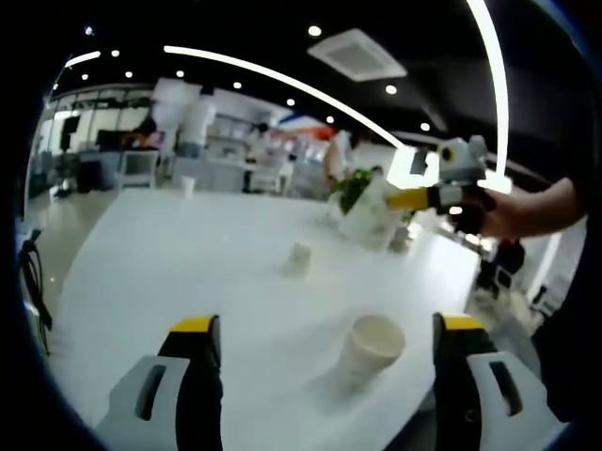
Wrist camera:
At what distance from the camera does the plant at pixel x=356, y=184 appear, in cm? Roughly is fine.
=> roughly 83 centimeters
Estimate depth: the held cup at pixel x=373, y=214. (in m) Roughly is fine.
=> roughly 0.23 meters
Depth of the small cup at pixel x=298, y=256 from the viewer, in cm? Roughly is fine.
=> roughly 46 centimeters
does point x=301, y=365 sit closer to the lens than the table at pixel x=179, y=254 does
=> yes
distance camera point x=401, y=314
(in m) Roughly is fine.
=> roughly 0.43 meters
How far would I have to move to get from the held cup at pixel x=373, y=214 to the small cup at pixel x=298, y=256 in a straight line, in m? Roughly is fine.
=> roughly 0.27 meters
